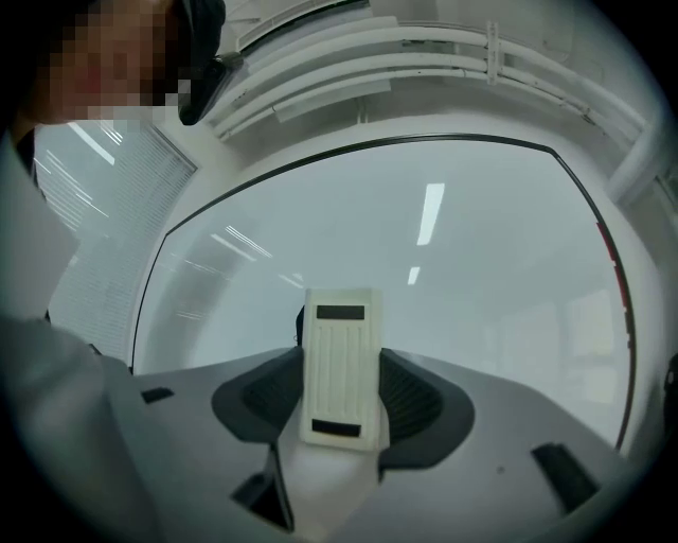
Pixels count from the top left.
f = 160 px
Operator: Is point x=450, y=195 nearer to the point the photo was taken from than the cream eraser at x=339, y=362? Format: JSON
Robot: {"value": false}
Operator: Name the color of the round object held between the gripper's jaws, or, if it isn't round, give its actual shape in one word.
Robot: Rectangular
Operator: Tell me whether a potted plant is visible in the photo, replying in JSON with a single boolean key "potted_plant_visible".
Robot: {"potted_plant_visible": false}
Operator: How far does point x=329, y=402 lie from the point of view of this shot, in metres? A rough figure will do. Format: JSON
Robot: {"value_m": 0.08}
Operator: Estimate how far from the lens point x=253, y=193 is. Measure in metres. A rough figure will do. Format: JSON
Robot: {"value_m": 0.28}
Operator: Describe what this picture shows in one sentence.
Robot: A fisheye view shows a gripper with dark jaws holding a cream-colored block with two dark strips in front of a large glossy whiteboard, with a person partly visible at the left and pale pipes above.
